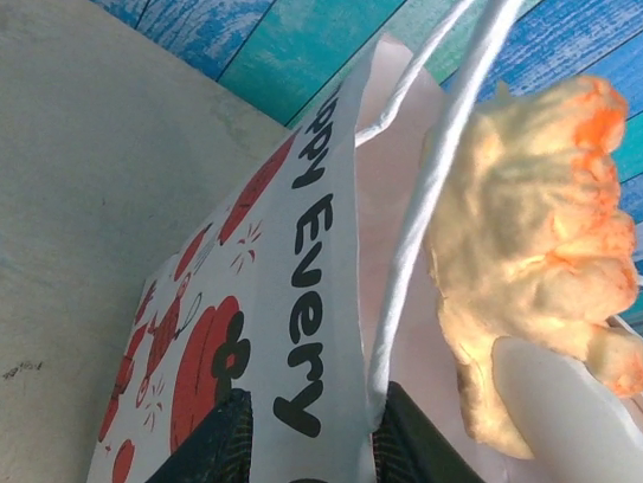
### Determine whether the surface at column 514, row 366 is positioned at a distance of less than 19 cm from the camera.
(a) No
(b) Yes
(b)

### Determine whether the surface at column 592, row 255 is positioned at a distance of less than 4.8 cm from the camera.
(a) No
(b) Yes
(a)

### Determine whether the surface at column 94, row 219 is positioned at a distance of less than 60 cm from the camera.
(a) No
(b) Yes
(b)

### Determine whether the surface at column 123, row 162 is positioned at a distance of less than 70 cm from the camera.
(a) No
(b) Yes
(b)

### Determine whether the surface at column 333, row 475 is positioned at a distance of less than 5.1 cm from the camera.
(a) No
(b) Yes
(a)

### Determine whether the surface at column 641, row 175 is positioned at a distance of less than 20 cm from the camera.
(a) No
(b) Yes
(a)

